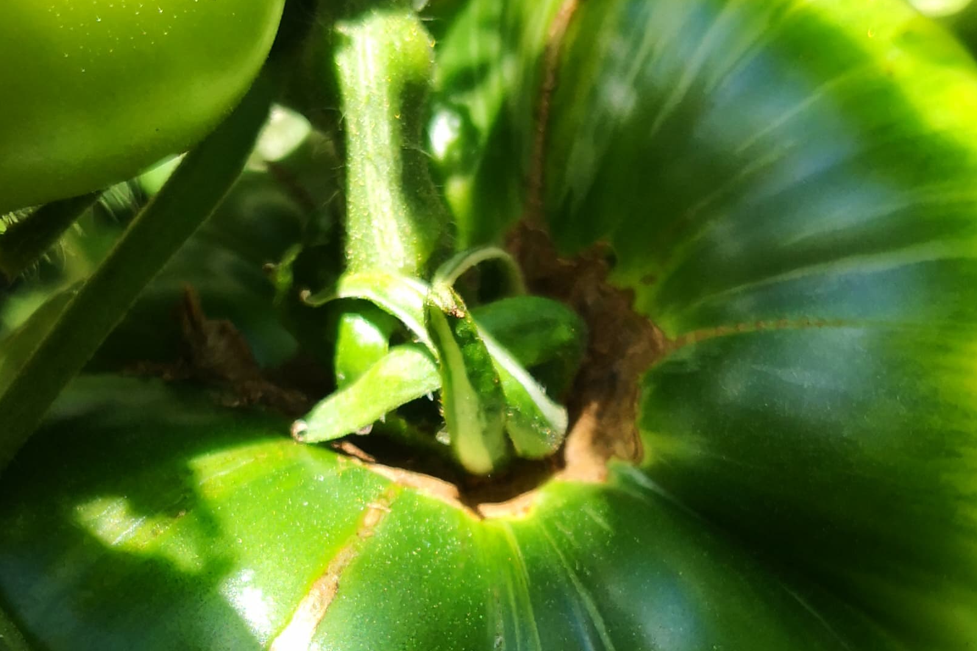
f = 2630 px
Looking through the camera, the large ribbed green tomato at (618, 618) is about 21.2 centimeters away.
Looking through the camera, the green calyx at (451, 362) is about 20.7 centimeters away.
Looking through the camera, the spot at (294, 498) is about 20.7 centimeters away.
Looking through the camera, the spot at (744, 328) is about 22.2 centimeters away.
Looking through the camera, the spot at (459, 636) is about 20.5 centimeters away.
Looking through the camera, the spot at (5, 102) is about 16.9 centimeters away.
